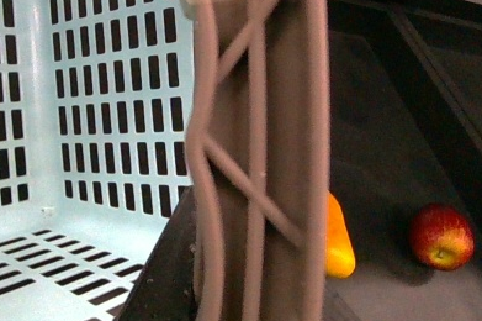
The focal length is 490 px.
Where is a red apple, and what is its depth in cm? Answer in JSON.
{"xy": [441, 233], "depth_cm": 65.5}
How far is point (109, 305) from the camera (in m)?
0.253
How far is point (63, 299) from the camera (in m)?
0.261
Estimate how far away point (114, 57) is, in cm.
31.4
